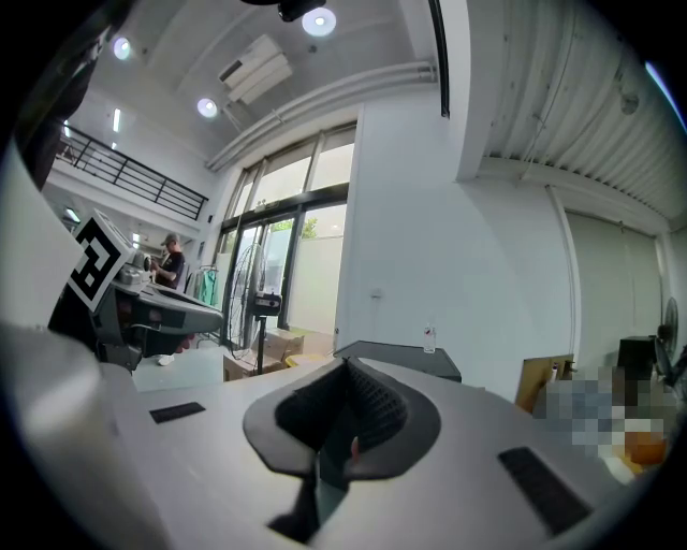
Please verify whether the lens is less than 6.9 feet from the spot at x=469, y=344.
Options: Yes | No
Yes
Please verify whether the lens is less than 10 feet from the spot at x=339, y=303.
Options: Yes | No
Yes
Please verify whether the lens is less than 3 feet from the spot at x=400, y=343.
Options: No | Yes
No
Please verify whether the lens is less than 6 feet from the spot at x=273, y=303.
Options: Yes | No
Yes
